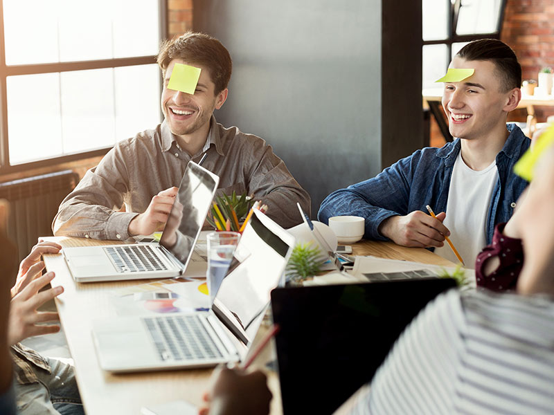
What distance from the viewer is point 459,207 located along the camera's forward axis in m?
2.28

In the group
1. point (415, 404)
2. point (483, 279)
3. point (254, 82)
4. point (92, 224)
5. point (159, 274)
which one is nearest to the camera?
point (415, 404)

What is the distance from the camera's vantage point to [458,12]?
6.43 meters

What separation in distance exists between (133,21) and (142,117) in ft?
1.99

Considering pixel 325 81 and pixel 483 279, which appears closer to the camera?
pixel 483 279

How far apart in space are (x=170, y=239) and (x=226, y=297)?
1.96 feet

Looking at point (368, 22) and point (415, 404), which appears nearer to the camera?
point (415, 404)

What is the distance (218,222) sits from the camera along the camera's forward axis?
6.00 ft

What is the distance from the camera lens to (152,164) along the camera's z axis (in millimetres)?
2490

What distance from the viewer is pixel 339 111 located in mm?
3973

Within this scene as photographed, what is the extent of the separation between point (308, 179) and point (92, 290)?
2.59m

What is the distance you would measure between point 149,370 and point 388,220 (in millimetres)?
1102

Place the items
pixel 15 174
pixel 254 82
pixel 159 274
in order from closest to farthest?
pixel 159 274 < pixel 15 174 < pixel 254 82

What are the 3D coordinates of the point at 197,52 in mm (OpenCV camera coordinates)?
(-293, -570, 2502)

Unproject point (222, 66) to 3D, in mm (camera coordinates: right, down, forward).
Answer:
(-206, -534, 2588)

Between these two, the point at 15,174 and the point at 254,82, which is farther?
the point at 254,82

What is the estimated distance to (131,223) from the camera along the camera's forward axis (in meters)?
2.16

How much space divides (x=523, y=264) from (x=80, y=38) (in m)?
3.22

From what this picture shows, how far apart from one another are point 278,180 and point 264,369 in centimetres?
137

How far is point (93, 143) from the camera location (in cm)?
412

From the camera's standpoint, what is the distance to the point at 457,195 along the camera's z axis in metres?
2.30

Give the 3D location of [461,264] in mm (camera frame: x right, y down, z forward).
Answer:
(527, 163, 1949)

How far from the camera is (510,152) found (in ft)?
7.27
